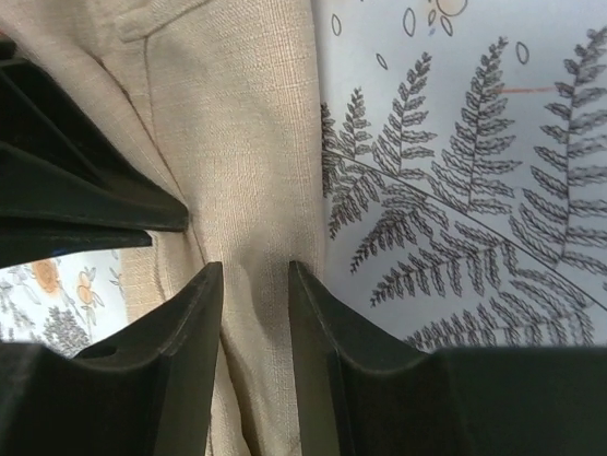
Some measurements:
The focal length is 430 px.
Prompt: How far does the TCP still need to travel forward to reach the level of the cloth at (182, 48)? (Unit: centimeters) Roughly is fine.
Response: About 6 centimeters

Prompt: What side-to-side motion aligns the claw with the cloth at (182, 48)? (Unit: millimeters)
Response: Left: 26 millimeters

